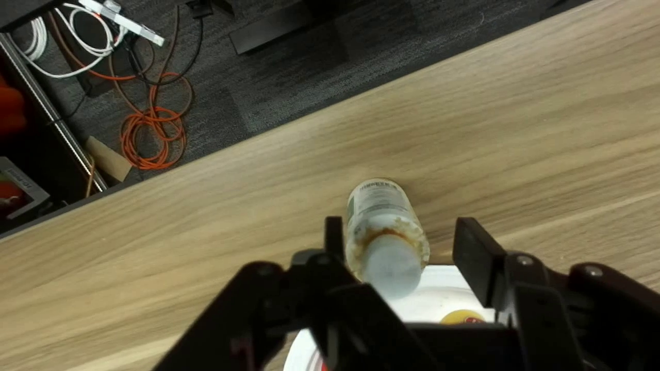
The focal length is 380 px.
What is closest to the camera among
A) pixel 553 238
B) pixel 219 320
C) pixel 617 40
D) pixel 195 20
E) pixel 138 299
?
pixel 219 320

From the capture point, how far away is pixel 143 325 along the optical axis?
0.298m

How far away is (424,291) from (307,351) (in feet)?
0.312

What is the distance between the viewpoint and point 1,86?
1.188 meters

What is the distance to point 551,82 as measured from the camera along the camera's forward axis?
23.2cm

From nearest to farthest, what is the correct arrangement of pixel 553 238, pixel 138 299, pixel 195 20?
pixel 553 238 < pixel 138 299 < pixel 195 20

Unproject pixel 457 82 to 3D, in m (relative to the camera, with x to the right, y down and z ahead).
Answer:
(0.078, -0.065, 0.236)

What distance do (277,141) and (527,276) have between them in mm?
178

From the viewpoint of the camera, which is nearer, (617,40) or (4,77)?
(617,40)

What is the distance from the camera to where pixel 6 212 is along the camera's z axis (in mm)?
1167

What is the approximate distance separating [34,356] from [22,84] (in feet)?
4.258

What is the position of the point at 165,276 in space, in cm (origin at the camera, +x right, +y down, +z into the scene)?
(-12.6, 6.7, 28.6)

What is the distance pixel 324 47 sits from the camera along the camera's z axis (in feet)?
3.992

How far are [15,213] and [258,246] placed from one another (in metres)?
1.310

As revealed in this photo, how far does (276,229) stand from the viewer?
270 mm

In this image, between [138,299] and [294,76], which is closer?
[138,299]

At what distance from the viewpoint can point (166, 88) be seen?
130.0 cm

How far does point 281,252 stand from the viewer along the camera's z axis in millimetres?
274

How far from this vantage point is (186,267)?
0.927 feet

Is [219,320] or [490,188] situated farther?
[490,188]

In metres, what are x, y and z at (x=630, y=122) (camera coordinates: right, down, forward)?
(0.186, -0.041, 0.236)

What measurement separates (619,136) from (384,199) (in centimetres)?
15.9

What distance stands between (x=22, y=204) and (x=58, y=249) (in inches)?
48.00
